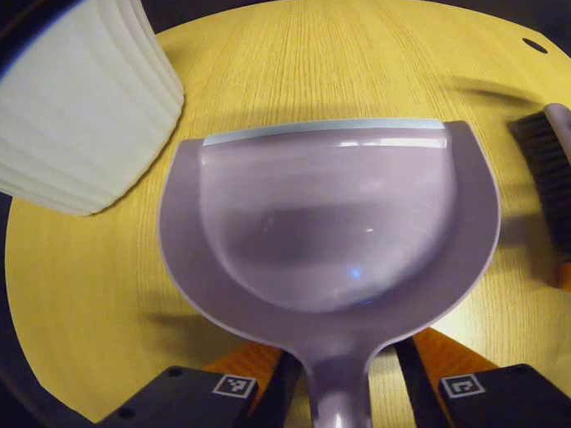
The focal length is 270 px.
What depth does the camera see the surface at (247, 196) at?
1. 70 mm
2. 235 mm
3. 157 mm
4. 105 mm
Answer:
3.
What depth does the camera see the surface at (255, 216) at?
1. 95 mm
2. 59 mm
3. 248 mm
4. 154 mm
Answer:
4.
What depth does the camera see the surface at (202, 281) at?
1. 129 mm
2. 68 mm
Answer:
1.
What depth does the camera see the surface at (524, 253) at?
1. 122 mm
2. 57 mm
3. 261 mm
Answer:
1.
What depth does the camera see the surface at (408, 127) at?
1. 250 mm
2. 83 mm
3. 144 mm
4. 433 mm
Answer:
3.
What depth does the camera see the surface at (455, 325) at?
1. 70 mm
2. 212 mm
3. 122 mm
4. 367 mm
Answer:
3.
